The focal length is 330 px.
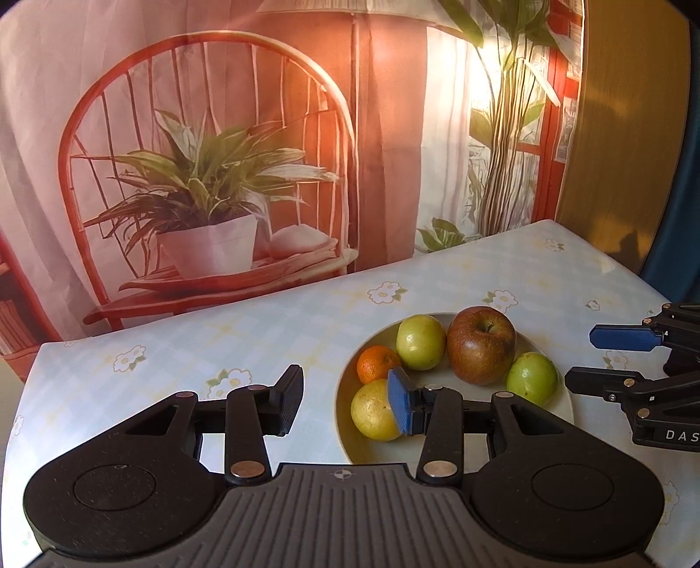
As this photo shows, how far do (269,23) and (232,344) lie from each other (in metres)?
0.366

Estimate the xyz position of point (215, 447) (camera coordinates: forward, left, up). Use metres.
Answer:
(0.231, 0.104, -0.123)

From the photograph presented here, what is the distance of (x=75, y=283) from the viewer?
1.227 feet

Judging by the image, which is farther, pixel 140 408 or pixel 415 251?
pixel 415 251

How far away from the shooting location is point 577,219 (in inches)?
24.30

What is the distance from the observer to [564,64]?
397 mm

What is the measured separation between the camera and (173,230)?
39.1 cm

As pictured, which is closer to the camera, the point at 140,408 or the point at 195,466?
the point at 195,466

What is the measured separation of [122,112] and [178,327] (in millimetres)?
270

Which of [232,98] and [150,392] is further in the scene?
[232,98]

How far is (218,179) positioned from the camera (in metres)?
0.373

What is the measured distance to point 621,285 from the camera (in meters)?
0.358

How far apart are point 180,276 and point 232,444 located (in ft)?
1.410

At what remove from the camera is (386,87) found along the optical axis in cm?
36.9

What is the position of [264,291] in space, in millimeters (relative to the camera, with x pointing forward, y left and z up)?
(484, 119, 6)

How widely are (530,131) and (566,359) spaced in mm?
437

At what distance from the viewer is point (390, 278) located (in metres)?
0.403

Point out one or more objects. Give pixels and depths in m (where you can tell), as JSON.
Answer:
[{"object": "wooden panel", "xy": [621, 131]}, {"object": "yellow-green apple", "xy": [420, 341], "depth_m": 0.260}, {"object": "small mandarin", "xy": [377, 362], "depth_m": 0.253}, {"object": "green apple", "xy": [532, 378], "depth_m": 0.218}, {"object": "big red apple", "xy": [481, 345], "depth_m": 0.234}, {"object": "yellow fruit", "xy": [372, 413], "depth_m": 0.211}]
